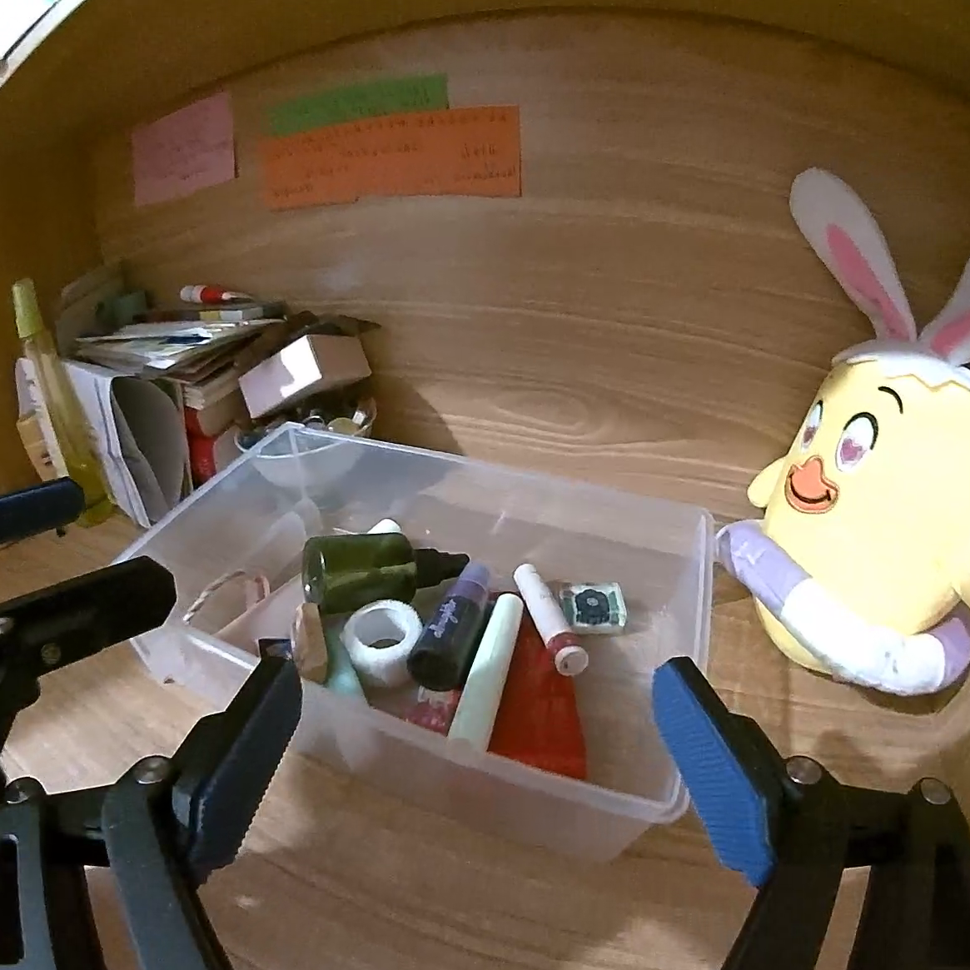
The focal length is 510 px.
A scanner reads this picture one horizontal line at a time, beginning with the bottom line. Which of the dark green bottle at (346,569) or the yellow bottle at (59,397) does it reach first?
The dark green bottle

If the two vertical halves of the frame changed places, would the yellow bottle at (59,397) be found to the right of the centre line?
Yes

If a printer prints this photo starting from its top edge, which of the white tape roll at (388,623) or the yellow bottle at (59,397) gets printed first?
The yellow bottle

Reading the picture like a line of English text, which of the white tape roll at (388,623) or the yellow chick plush at (882,502) would you reach last?
The yellow chick plush

If you number the objects in this photo along a horizontal line so that the white tape roll at (388,623) gets a smaller number than the yellow chick plush at (882,502), do you start counting from the left or right?
Left

Which would a tape measure from the camera show a smaller reading for, the yellow chick plush at (882,502) or the yellow bottle at (59,397)?
The yellow chick plush

